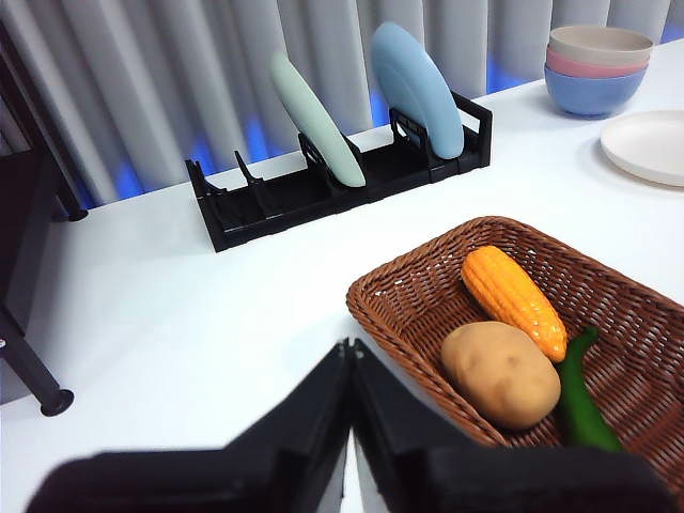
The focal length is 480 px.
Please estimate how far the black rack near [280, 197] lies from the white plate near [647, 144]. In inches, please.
20.2 in
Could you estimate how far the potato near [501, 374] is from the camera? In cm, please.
33.2 cm
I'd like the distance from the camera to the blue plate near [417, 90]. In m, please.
0.590 m
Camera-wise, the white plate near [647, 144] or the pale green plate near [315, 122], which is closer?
the pale green plate
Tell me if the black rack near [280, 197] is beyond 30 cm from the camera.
yes
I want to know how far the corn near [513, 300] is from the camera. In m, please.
0.399 m
